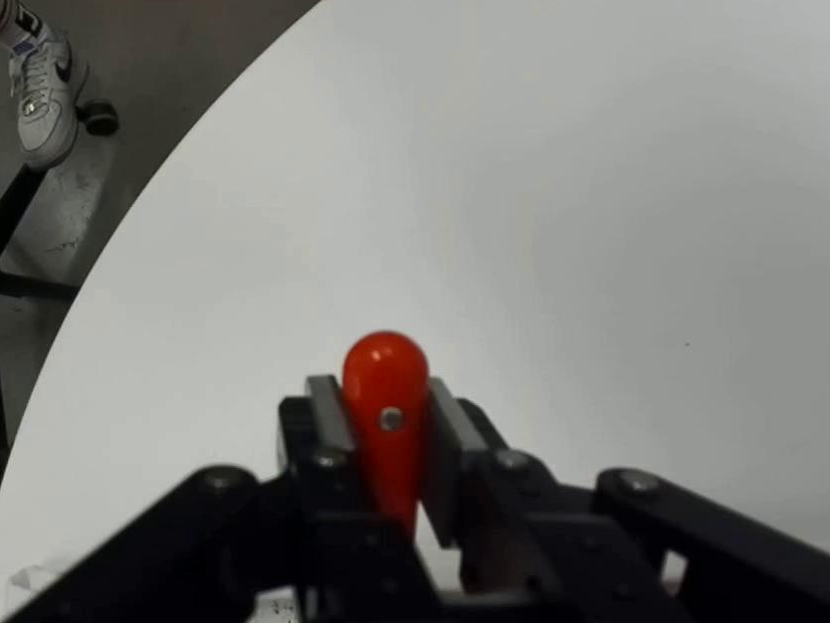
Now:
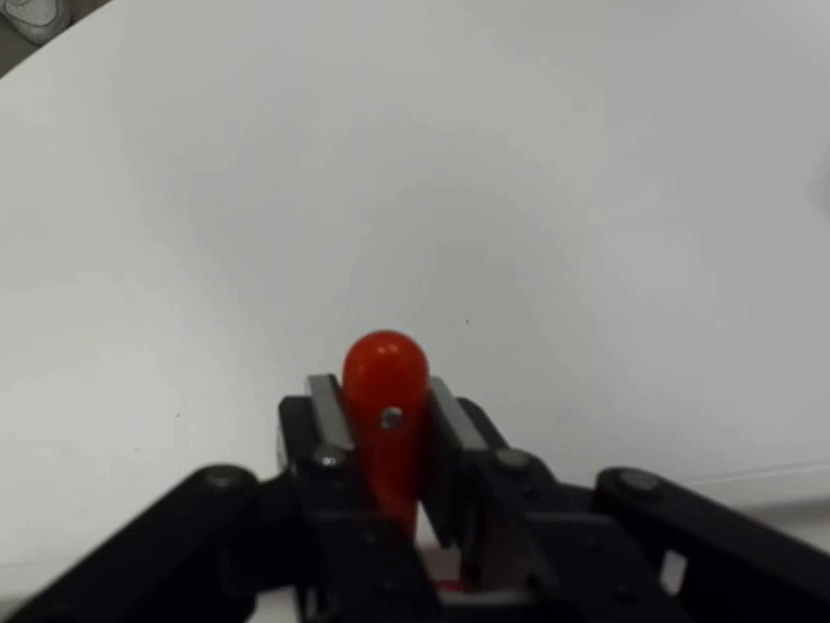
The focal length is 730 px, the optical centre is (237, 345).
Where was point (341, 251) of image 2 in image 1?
[546, 273]
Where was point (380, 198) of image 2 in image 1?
[587, 215]
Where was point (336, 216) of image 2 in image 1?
[540, 236]
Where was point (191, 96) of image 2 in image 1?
[384, 116]
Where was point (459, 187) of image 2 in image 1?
[676, 199]
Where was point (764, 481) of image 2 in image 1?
out of view
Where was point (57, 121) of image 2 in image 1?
[259, 153]
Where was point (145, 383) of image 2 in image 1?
hidden
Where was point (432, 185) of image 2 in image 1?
[645, 198]
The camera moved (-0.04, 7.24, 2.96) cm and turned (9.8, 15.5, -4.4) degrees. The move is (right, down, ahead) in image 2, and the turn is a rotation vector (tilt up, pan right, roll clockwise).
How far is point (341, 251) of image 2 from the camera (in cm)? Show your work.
Match in image 1: (546, 273)
Lens distortion: small
Corrected for the turn = (546, 273) rotated by (-9.8, -15.5, 4.4) degrees = (332, 414)
Shift in y = 414 - 251 = 163 px
Pixels from centre = 414 - 345 = 69 px
Depth = (focal length · move down - pixels from centre · move ahead) / shift = (730 · 7.24 - 69 · 2.96) / 163 = (5285.2 - 204.24) / 163 = 5080.96 / 163 = 31.2 cm
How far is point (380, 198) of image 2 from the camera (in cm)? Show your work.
Match in image 1: (587, 215)
Lens distortion: small
Corrected for the turn = (587, 215) rotated by (-9.8, -15.5, 4.4) degrees = (368, 365)
Shift in y = 365 - 198 = 167 px
Pixels from centre = 365 - 345 = 20 px
Depth = (focal length · move down - pixels from centre · move ahead) / shift = (730 · 7.24 - 20 · 2.96) / 167 = (5285.2 - 59.2) / 167 = 5226 / 167 = 31.3 cm
